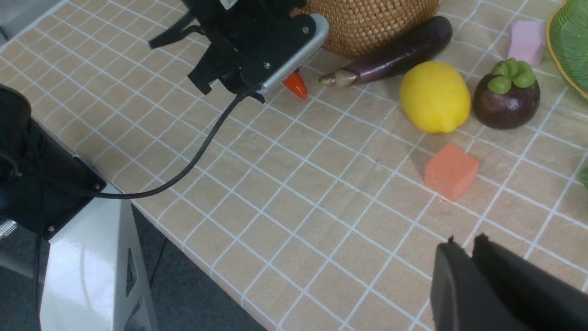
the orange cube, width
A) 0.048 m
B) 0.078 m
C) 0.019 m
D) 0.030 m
A)
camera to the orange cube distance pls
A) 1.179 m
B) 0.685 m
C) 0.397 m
C)
